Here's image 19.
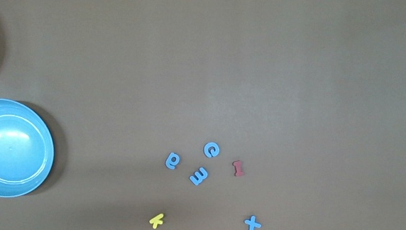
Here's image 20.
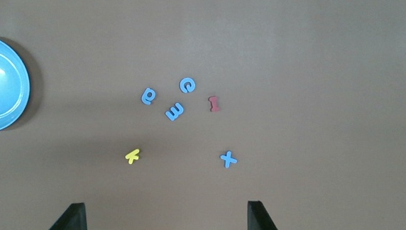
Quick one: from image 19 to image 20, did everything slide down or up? up
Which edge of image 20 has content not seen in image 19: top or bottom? bottom
